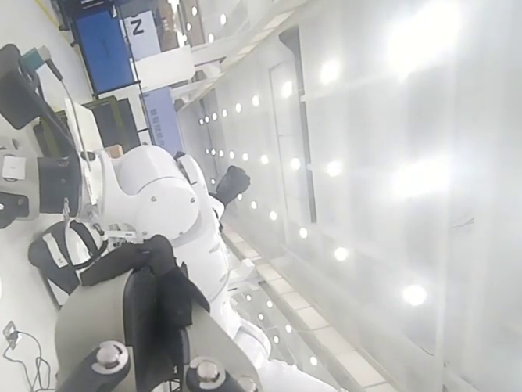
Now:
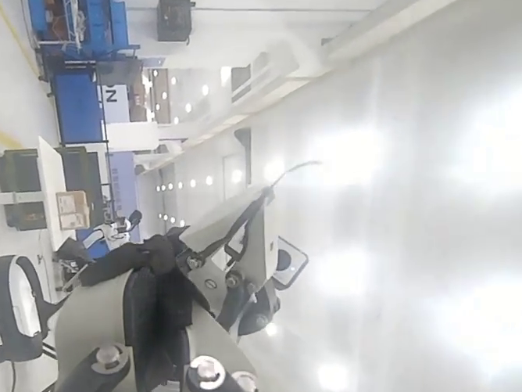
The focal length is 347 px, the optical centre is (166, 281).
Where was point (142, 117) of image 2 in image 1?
[173, 44]
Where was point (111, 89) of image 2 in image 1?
[135, 19]
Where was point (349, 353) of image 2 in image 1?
[432, 268]
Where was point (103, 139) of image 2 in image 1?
[135, 80]
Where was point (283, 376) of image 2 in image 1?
[357, 302]
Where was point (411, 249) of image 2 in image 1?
[508, 137]
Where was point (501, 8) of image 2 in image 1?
out of view
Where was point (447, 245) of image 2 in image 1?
out of view
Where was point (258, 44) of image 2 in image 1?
out of view
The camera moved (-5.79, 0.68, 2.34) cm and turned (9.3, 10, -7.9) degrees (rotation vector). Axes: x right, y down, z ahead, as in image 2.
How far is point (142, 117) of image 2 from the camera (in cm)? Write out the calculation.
In image 1: (173, 44)
Lens distortion: small
Without the rotation = (173, 44) rotated by (-9.3, -10, 7.9) degrees = (140, 117)
Disparity in x = 140 − 142 = -2 px, too small to triangulate
Depth ≈ 708.6 cm
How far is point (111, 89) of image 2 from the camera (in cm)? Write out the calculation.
In image 1: (135, 19)
Lens distortion: small
Without the rotation = (135, 19) rotated by (-9.3, -10, 7.9) degrees = (109, 89)
Disparity in x = 109 − 111 = -2 px, too small to triangulate
Depth ≈ 644.8 cm
